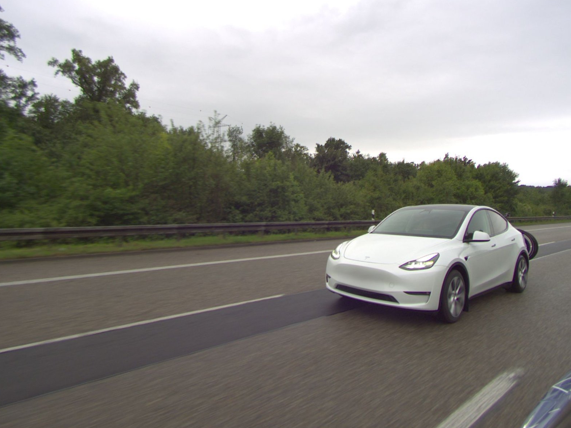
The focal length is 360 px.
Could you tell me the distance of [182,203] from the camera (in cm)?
1760

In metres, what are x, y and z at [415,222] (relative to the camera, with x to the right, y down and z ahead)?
(2.68, 0.17, 7.54)

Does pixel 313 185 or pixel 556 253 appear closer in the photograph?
pixel 556 253

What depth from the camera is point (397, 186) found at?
35.6 m

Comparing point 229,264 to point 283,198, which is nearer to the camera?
point 229,264

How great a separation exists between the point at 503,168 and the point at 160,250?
47143mm

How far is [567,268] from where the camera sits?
9481mm

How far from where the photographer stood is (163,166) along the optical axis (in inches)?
662

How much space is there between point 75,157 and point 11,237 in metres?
9.09

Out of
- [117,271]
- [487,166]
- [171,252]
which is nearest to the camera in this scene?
[117,271]

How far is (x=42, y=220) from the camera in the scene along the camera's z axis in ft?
39.6

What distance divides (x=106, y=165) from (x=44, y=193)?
3268 mm

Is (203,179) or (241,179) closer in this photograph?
(203,179)

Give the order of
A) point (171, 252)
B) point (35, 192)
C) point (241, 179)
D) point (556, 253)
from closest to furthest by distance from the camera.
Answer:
point (171, 252), point (556, 253), point (35, 192), point (241, 179)

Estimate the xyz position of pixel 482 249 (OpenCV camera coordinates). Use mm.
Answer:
(2993, 524, 5578)

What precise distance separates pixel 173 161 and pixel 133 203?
291cm

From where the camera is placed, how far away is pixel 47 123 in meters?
48.3

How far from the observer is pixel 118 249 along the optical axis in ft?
36.5

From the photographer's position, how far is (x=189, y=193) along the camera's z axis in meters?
17.7

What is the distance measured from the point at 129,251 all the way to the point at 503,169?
48.3 m

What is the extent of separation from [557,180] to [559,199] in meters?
3.22

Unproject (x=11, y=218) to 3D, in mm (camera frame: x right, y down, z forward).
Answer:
(-9368, 139, 12030)

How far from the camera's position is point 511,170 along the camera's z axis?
150ft
